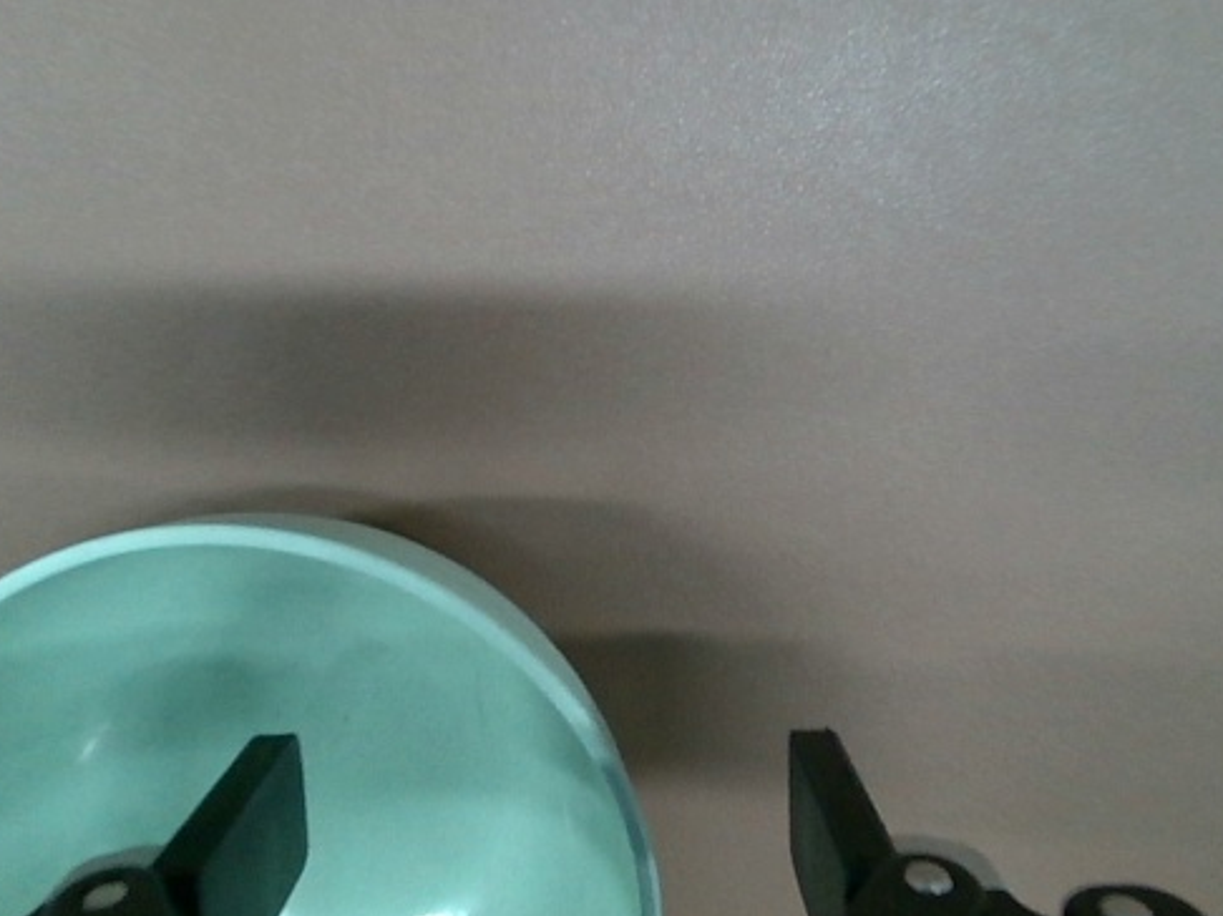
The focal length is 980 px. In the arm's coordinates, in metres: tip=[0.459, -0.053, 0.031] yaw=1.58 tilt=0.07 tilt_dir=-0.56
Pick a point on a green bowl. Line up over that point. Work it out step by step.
Green bowl: pixel (56, 731)
Going straight down, the gripper lands at: (559, 694)
Error right in the image ≈ -0.097 m
Error up in the image ≈ -0.006 m
Image right, in the arm's axes = (cos(yaw), sin(yaw)) = (cos(1.58), sin(1.58)) = (-0.009, 1.000)
Image up, in the arm's axes = (-sin(yaw), cos(yaw)) = (-1.000, -0.009)
Move = error right × image right + error up × image up = -0.097 × (-0.009, 1.000) + (-0.006) × (-1.000, -0.009) = (0.007, -0.097) m
Target = tip + move = (0.459, -0.053) + (0.007, -0.097) = (0.466, -0.150) m
Distance to move = √(0.007² + (-0.097)²) = 0.097 m
Lined up to begin with (within 0.02 m)? 0.097 ≥ 0.02, so no
